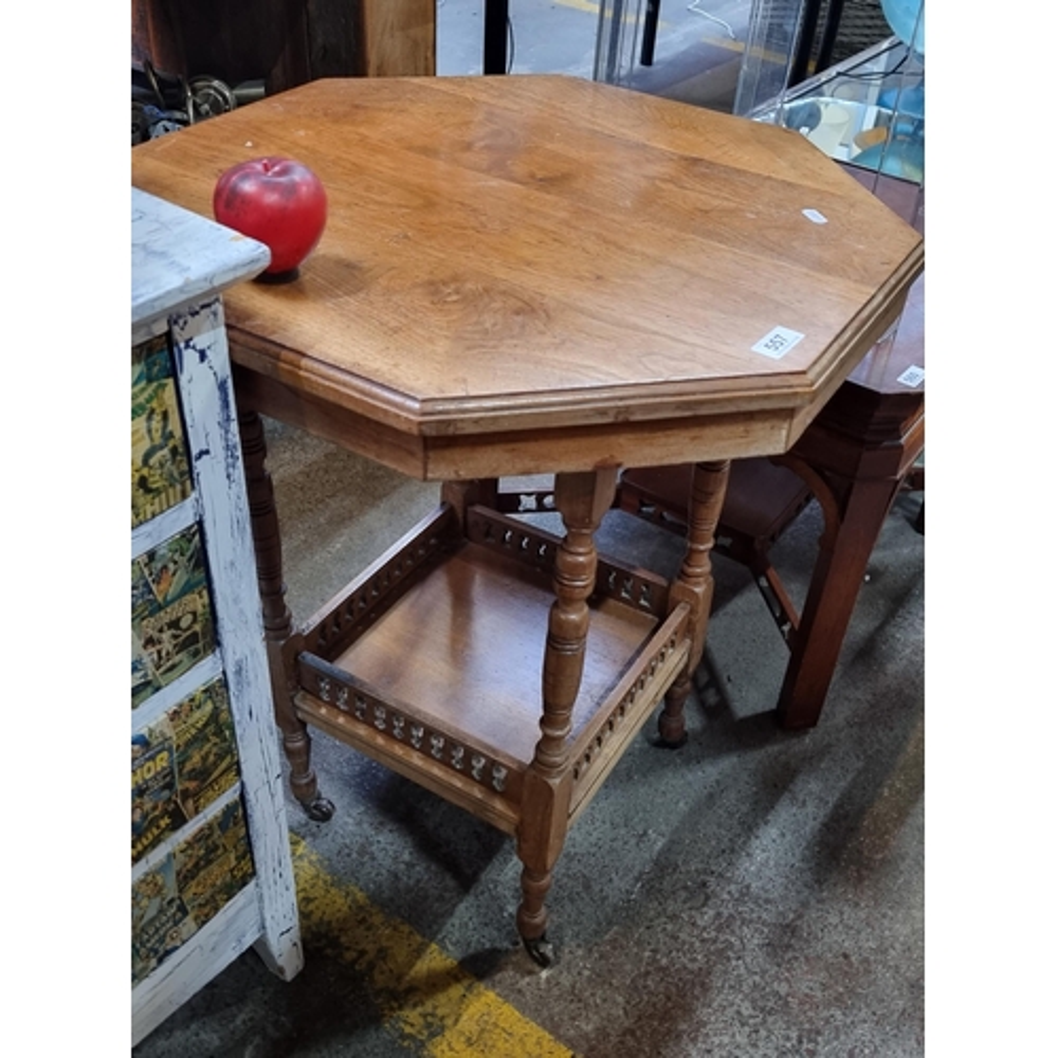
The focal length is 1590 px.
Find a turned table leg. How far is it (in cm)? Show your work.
Position in the image: (557, 701)
Opposite edges: (532, 955), (587, 472)
Size in the image = √((587 − 532)² + (955 − 472)²) = 486 px
Actual size ≈ 45.5 cm
Depth = focal length × actual size ÷ size in the image = 1590 × 45.5 ÷ 486 = 148.9 cm
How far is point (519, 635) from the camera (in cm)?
183.0
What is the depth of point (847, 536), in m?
1.799
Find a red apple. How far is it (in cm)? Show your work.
Position in the image: (274, 208)
Opposite edges: (233, 166), (314, 248)
Size in the image = √((314 − 233)² + (248 − 166)²) = 115 px
Actual size ≈ 9.5 cm
Depth = focal length × actual size ÷ size in the image = 1590 × 9.5 ÷ 115 = 131.3 cm
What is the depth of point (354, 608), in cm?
179.9
